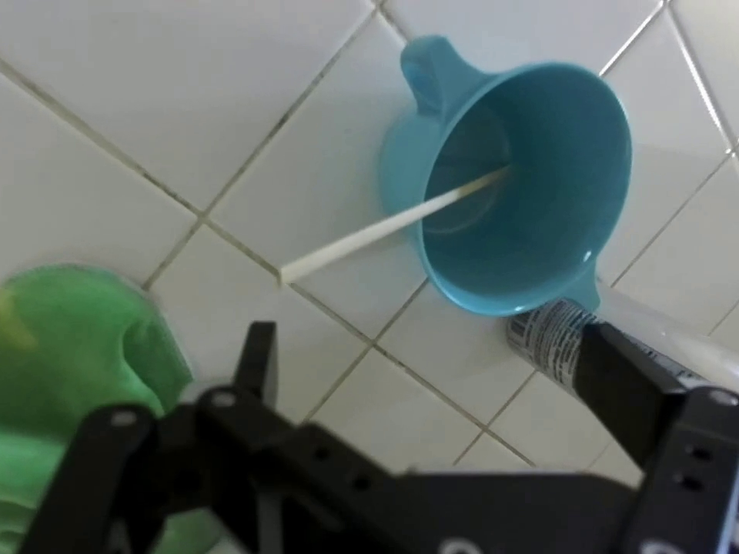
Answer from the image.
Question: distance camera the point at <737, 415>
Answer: around 0.115 m

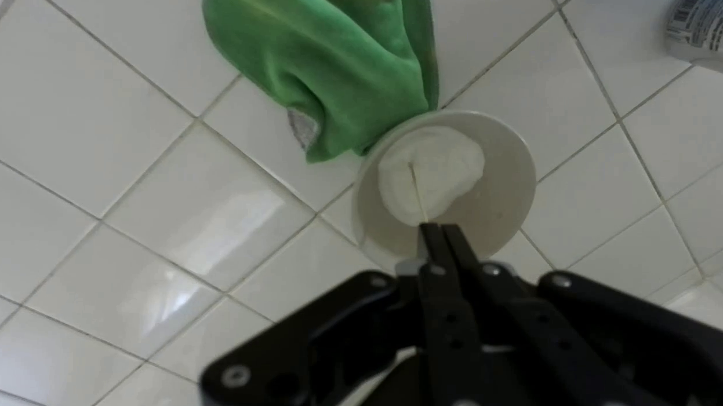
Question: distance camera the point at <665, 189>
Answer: around 0.377 m

